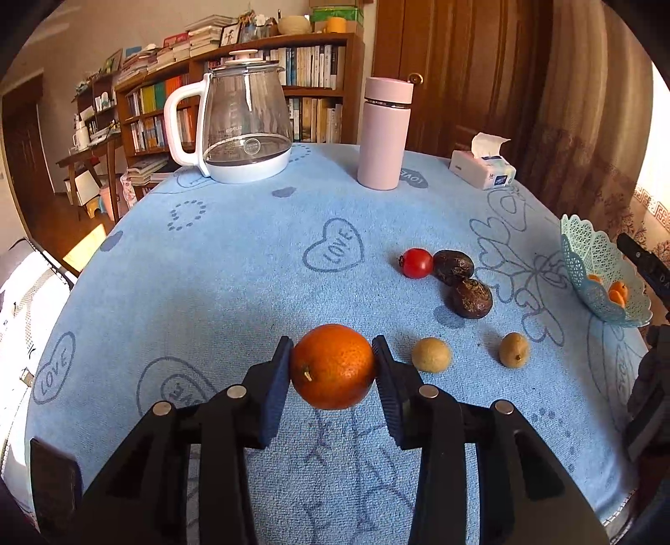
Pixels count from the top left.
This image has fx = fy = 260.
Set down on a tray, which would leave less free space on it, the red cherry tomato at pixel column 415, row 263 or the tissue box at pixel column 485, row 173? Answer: the tissue box
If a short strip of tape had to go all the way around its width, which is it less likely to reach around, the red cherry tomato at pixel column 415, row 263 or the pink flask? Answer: the pink flask
